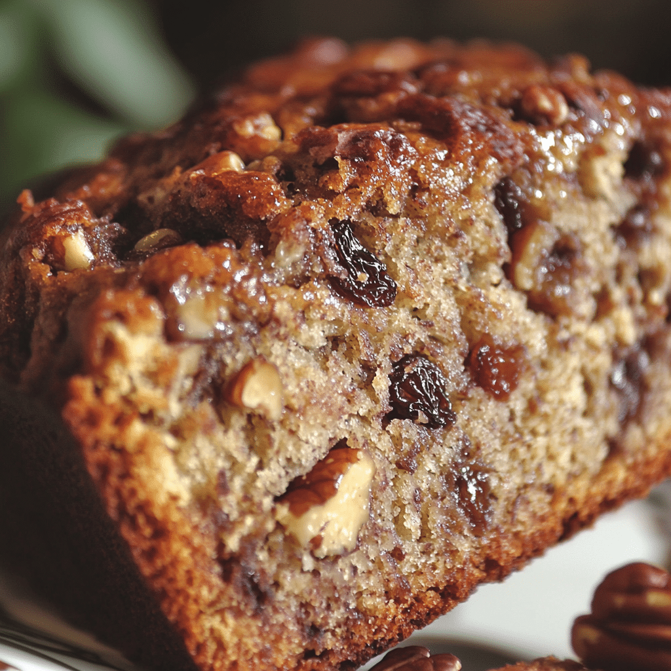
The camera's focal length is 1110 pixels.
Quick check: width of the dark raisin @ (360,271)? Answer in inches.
0.3 in
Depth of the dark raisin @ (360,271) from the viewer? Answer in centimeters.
15.8 cm
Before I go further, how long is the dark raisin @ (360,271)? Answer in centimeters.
1.4 cm
